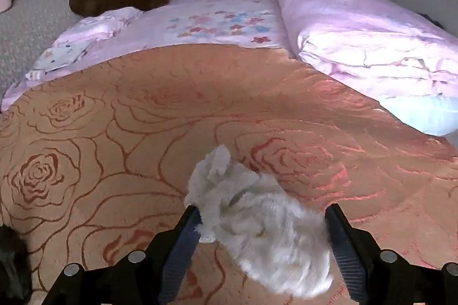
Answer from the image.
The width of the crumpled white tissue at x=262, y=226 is 0.04 m.
